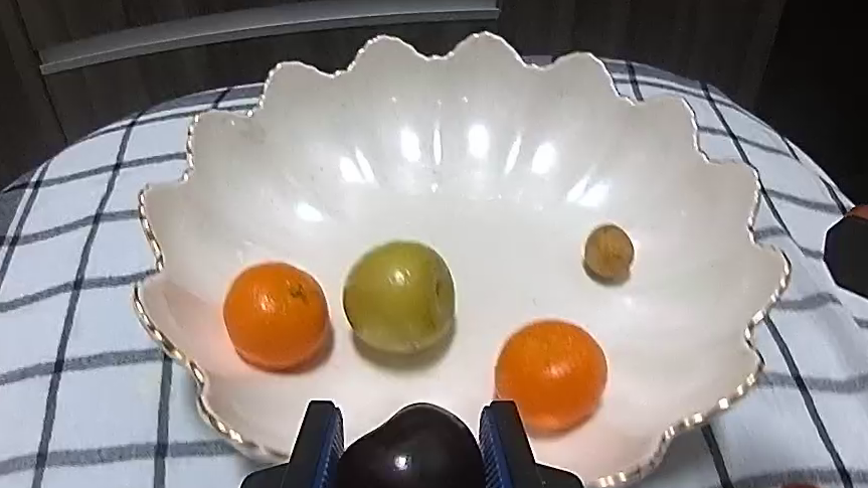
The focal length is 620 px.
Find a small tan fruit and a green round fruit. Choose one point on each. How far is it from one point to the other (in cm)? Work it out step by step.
Small tan fruit: pixel (610, 253), depth ≈ 29.0 cm
Green round fruit: pixel (398, 295), depth ≈ 24.8 cm
Offset across the image ≈ 10.3 cm
Depth offset = 29.0 - 24.8 = 4.2 cm
Distance = sqrt(offset across the image^2 + depth offset^2) = sqrt(10.3^2 + 4.2^2) = 11.1 cm
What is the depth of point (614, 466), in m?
0.18
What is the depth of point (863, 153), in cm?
59.1
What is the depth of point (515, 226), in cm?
33.4
